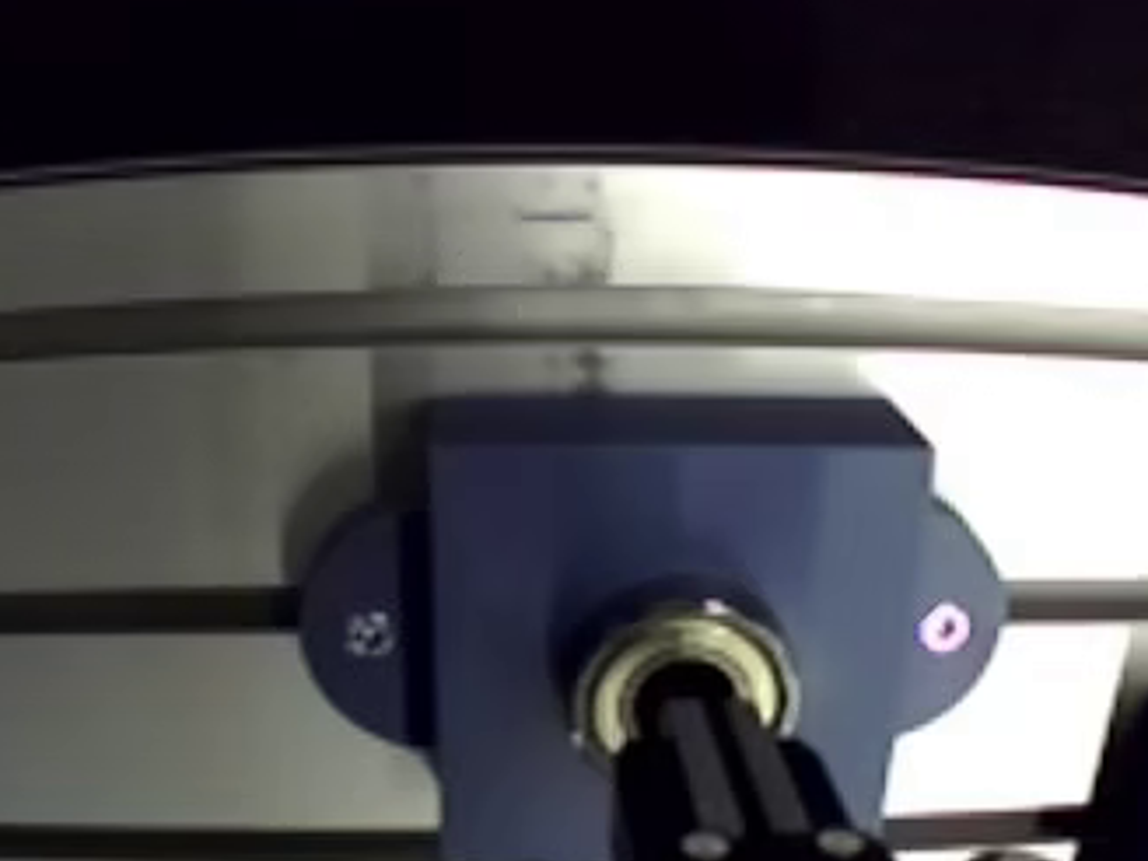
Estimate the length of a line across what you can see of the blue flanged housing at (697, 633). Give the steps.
True span ~ 11.8 cm
Edges: (299, 633), (999, 633)
Apparent span = 999 - 299 = 700 px
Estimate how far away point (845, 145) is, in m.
0.196
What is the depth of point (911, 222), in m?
0.196
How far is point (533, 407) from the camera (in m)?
0.202
